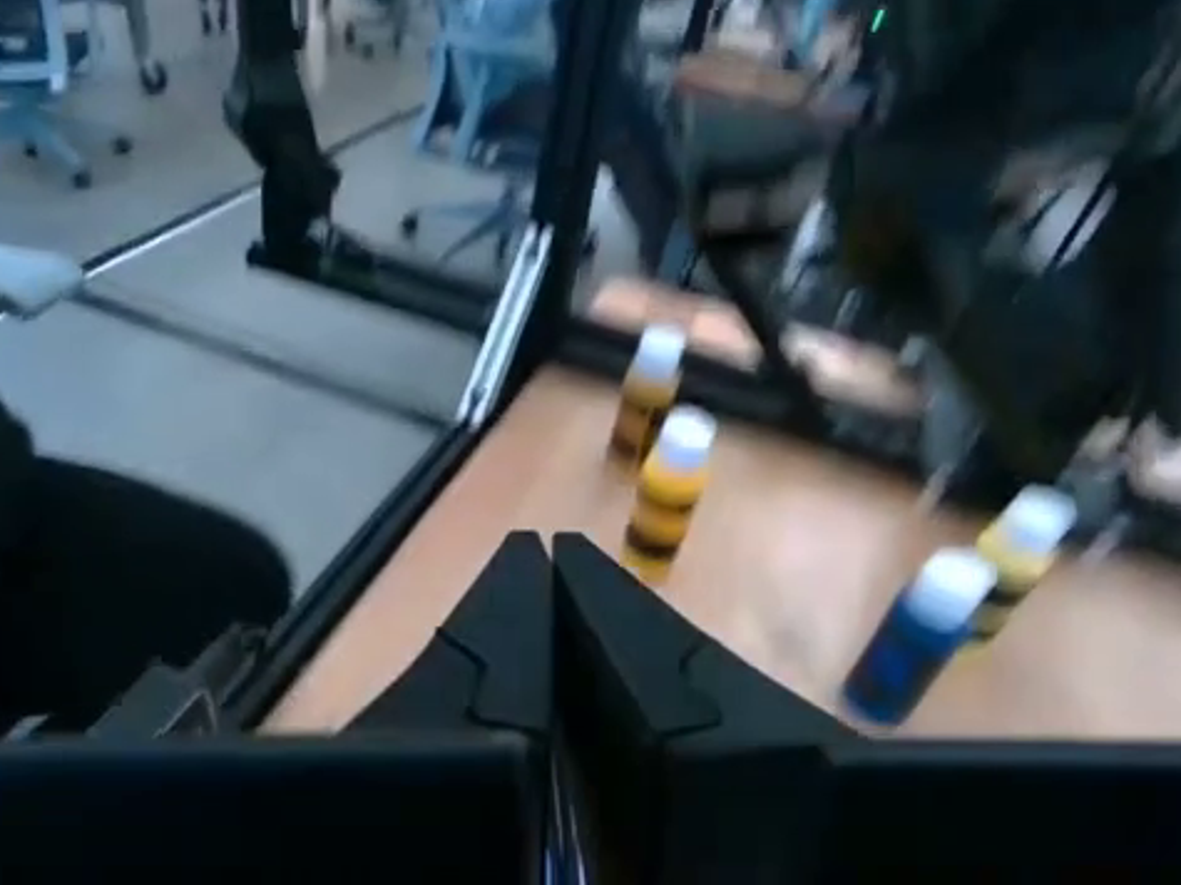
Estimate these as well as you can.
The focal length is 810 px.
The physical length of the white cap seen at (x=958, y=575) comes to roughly 4.1 cm.
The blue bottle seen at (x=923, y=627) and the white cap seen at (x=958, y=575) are 2.9 cm apart.
